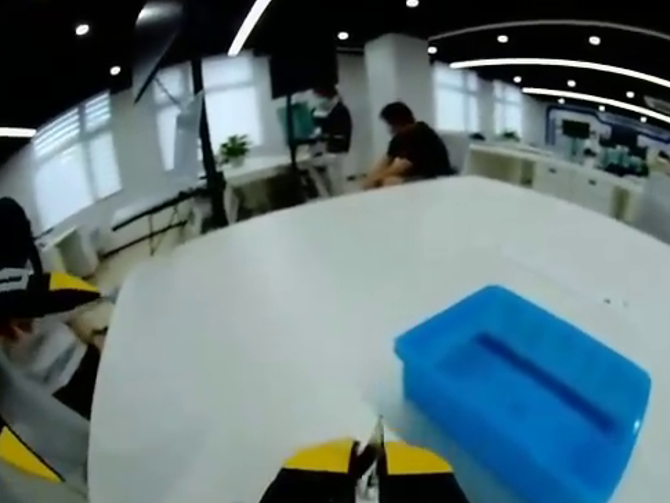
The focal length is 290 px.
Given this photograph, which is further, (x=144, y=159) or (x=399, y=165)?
(x=144, y=159)

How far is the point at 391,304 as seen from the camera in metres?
0.324

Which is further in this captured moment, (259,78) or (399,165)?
(259,78)

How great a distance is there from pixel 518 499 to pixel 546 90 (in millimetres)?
6245

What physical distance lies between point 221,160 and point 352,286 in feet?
9.870

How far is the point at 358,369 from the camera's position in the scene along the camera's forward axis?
0.785 ft

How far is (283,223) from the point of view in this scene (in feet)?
2.146

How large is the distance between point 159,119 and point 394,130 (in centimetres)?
299.4

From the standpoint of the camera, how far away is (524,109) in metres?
4.551

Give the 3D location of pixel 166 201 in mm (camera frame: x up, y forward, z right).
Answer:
(136, 621, -410)

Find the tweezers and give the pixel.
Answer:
(373, 442)

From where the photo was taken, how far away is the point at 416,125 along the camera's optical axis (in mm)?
1854

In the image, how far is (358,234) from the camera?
1.756 ft

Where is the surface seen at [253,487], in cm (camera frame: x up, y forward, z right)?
(-15.5, 14.5, -6.2)

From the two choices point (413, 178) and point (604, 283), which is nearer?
point (604, 283)

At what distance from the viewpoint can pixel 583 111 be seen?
331.2 centimetres

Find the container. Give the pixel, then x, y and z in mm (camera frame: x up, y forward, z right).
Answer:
(528, 393), at (-110, 177, 156)

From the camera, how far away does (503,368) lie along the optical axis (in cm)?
20.6

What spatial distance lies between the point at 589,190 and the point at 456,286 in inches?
92.90
